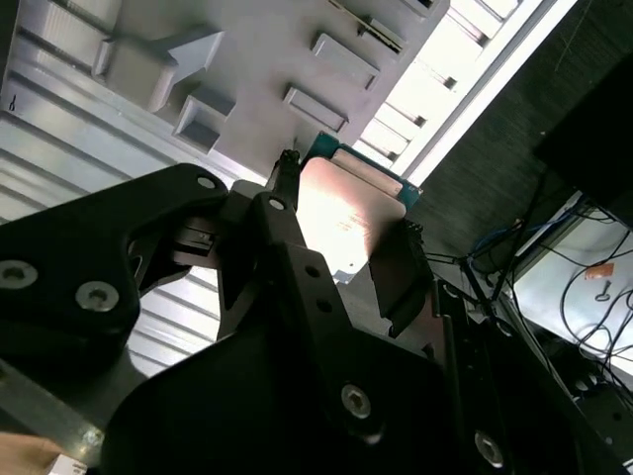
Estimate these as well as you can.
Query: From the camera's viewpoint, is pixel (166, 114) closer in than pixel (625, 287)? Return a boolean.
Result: true
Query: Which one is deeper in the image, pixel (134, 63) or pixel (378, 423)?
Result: pixel (134, 63)
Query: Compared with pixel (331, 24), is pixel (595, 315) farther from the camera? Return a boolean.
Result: true
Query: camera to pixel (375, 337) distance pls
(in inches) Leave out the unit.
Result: 3.4
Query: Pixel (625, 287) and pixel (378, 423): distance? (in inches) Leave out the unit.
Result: 66.8
